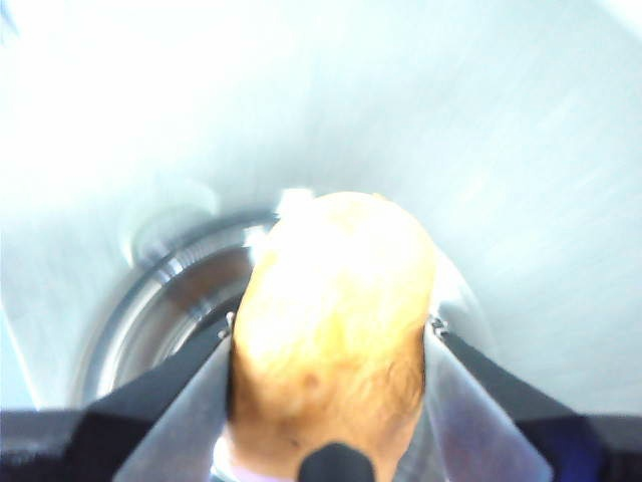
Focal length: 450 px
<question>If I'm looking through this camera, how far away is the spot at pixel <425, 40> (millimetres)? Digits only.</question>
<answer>530</answer>
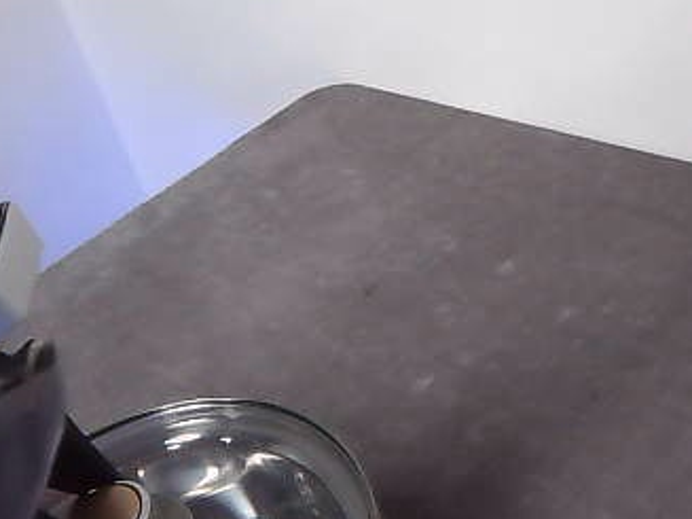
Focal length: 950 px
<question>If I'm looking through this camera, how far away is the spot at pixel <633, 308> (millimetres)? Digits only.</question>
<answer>735</answer>
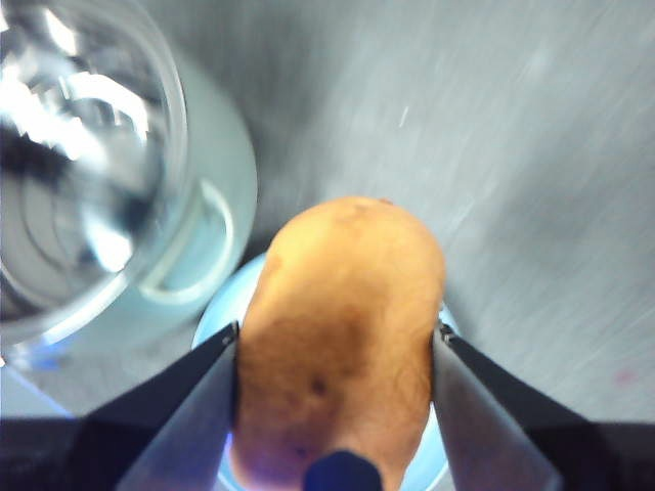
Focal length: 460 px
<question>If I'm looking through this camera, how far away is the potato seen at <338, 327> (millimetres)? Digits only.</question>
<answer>114</answer>
